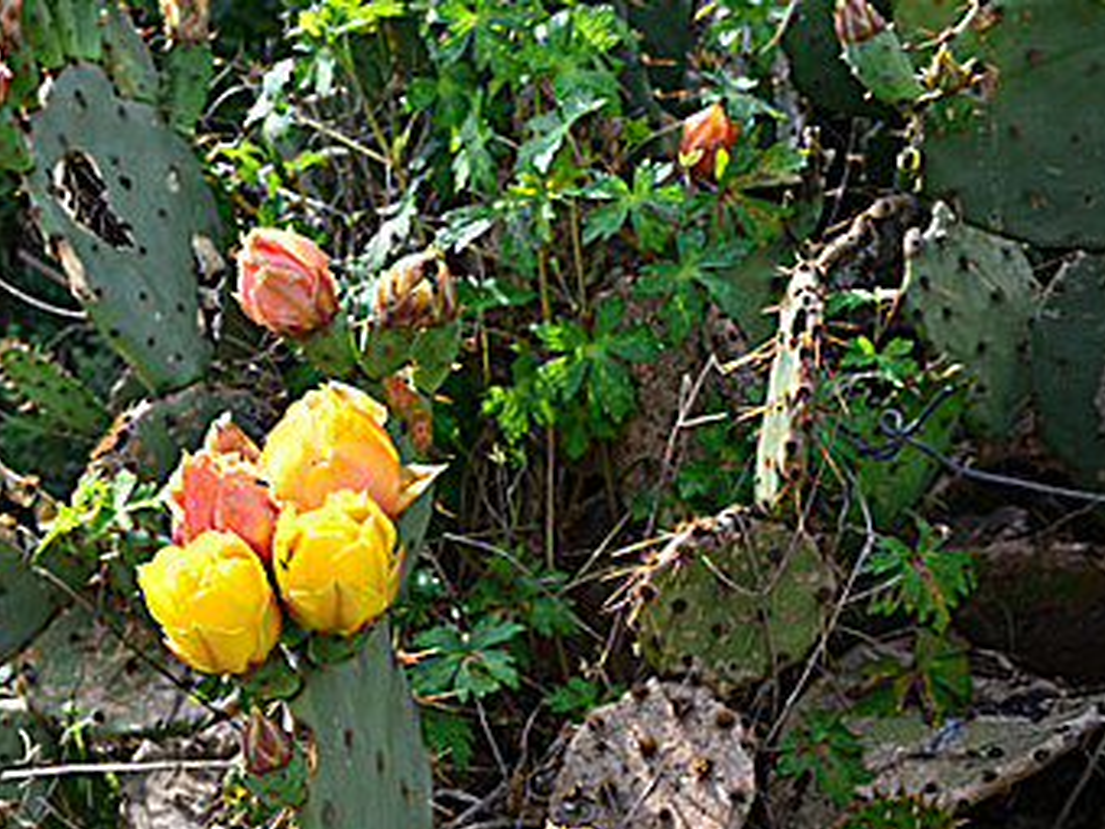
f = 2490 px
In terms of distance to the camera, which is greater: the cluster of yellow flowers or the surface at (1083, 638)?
surface at (1083, 638)
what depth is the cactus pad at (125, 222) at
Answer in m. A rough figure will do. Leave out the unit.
1.6
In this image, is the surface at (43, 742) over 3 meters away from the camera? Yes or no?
No.
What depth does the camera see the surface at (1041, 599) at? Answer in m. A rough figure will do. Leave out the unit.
1.5
